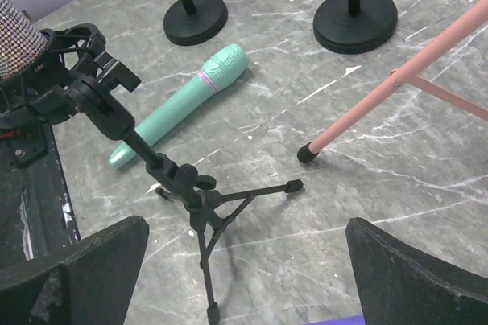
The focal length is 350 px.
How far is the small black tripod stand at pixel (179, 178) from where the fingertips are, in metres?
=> 0.122
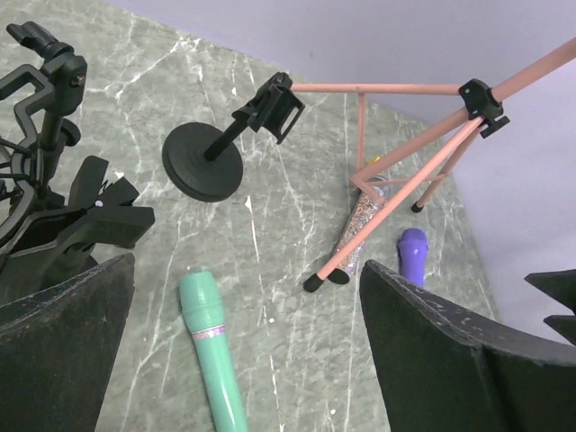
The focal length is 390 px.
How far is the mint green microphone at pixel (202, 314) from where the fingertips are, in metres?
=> 0.277
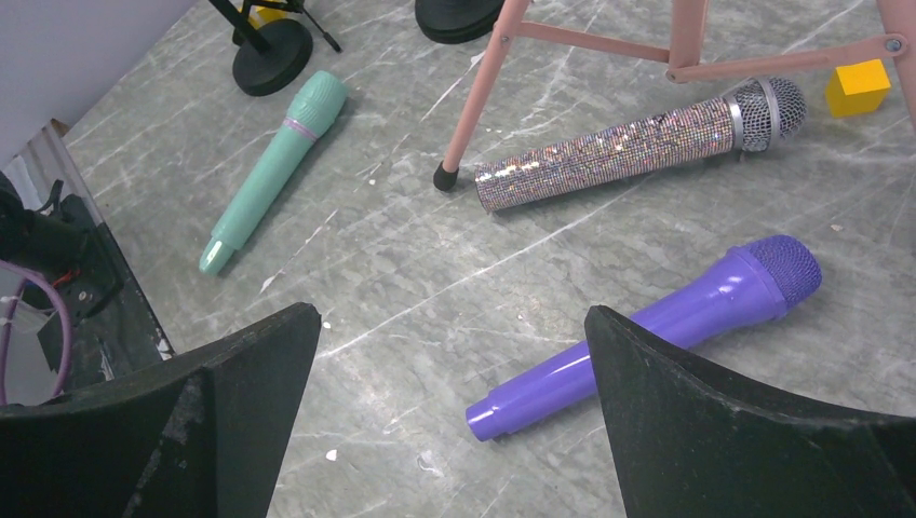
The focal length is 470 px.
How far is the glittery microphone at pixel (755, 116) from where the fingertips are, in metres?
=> 0.275
